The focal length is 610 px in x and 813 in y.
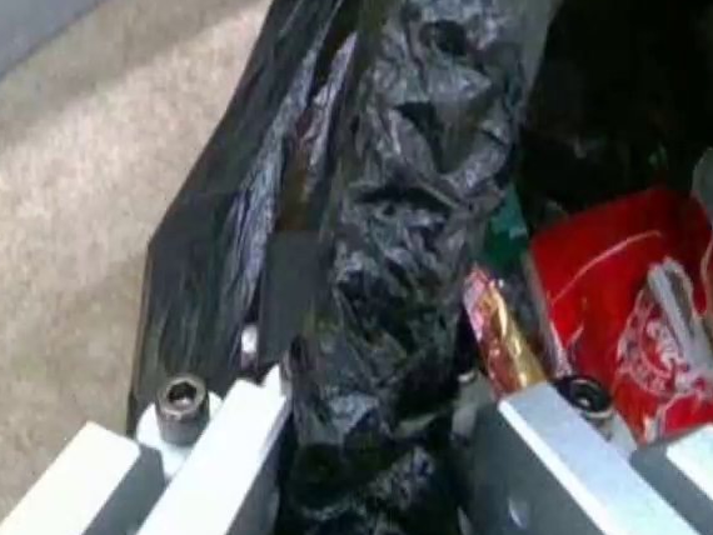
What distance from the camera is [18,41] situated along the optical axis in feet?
1.47

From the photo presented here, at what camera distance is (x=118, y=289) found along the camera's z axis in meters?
0.42

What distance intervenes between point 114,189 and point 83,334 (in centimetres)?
9.2

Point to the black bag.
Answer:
(399, 124)

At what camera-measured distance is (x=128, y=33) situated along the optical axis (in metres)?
0.51

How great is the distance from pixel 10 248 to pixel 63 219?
3.8cm

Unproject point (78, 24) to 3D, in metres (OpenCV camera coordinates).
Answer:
(-0.241, -0.158, 0.497)

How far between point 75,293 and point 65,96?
13.7 cm

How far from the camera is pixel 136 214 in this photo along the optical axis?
0.44 meters

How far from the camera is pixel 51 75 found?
470mm

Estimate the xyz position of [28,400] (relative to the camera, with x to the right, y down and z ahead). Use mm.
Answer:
(-209, 64, 373)

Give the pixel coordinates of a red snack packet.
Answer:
[687,313]

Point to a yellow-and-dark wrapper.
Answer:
(500, 339)

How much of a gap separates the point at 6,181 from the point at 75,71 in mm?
95

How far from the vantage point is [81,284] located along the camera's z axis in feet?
1.35

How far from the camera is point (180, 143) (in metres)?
0.48

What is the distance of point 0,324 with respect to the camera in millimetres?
386
